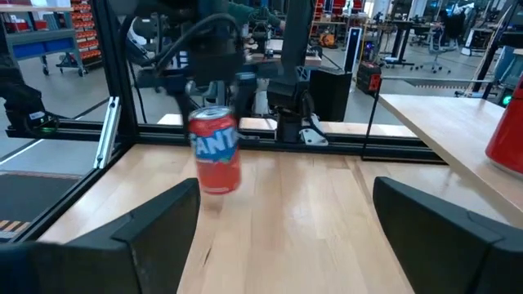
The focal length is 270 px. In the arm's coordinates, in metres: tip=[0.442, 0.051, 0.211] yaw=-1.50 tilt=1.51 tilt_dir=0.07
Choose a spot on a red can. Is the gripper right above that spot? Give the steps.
Red can: at (213, 137)
Spot straight below the gripper: below the image
Gap right in the image ≈ -0.071 m
Gap up in the image ≈ 0.231 m
Image right, in the arm's axes = (cos(yaw), sin(yaw)) = (cos(-1.50), sin(-1.50)) = (0.071, -0.997)
Image up, in the arm's axes = (-sin(yaw), cos(yaw)) = (0.997, 0.071)
Move = gap right × image right + gap up × image up = -0.071 × (0.071, -0.997) + 0.231 × (0.997, 0.071) = (0.225, 0.087) m
New position = tip + move = (0.442, 0.051) + (0.225, 0.087) = (0.667, 0.138) m
Length of the move = √(0.225² + 0.087²) = 0.241 m
Lined up (within 0.02 m)? 0.241 ≥ 0.02, so no
